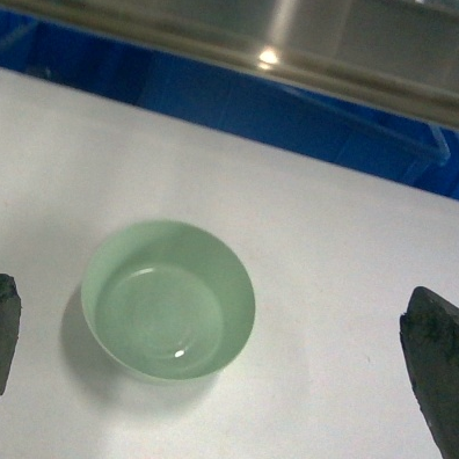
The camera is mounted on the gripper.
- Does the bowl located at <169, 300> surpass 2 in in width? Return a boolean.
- true
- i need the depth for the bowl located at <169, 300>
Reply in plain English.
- Relative to the camera, the bowl located at <169, 300> sits at a depth of 35.6 cm.
